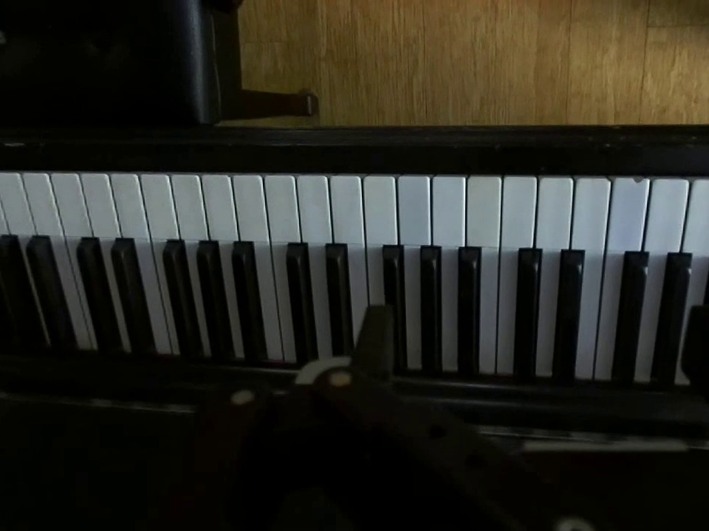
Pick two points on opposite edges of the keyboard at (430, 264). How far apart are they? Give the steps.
True size: about 17.9 cm
Opposite edges: (430, 130), (430, 377)
Apparent size = 377 - 130 = 247 px
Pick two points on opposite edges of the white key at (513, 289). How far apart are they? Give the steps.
True size: about 14.4 cm
Opposite edges: (508, 374), (520, 176)
Apparent size = sqrt((520 - 508)^2 + (374 - 176)^2) = 198 px
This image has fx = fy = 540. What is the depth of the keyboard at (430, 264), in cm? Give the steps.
Distance = focal length * true size / apparent size = 540 * 17.9 / 247 = 39.1 cm
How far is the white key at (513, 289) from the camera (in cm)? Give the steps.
Distance = focal length * true size / apparent size = 540 * 14.4 / 198 = 39.3 cm
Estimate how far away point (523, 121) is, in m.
1.024
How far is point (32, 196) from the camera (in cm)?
40.7
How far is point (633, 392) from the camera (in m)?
0.368
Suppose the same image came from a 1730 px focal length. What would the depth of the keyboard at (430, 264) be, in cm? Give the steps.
Distance = focal length * true size / apparent size = 1730 * 17.9 / 247 = 125.4 cm
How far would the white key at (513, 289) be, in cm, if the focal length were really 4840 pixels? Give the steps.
Distance = focal length * true size / apparent size = 4840 * 14.4 / 198 = 352.0 cm
